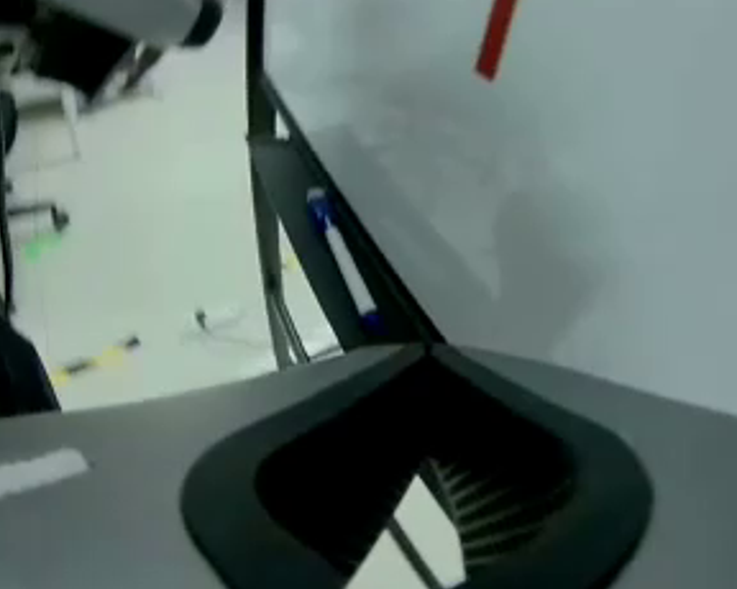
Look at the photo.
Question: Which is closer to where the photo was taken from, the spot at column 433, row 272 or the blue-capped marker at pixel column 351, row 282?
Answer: spot at column 433, row 272

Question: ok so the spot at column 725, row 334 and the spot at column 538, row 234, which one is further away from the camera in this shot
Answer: spot at column 538, row 234

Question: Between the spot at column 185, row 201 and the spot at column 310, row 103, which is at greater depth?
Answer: spot at column 185, row 201

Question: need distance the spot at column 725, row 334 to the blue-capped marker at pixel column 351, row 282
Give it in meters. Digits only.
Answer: 0.186

